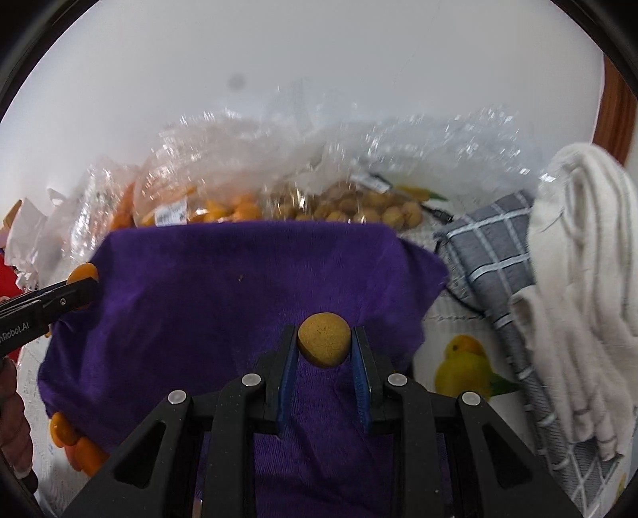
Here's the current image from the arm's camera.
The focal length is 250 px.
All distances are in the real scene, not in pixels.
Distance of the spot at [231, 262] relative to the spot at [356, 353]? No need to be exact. ~16 centimeters
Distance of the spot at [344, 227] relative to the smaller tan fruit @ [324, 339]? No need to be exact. ~11 centimeters
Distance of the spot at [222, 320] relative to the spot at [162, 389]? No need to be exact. ~8 centimeters
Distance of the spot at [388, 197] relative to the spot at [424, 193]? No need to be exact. ~7 centimeters
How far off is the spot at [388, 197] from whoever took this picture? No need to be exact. Approximately 23 centimeters.
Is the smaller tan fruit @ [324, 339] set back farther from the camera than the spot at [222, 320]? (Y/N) N.
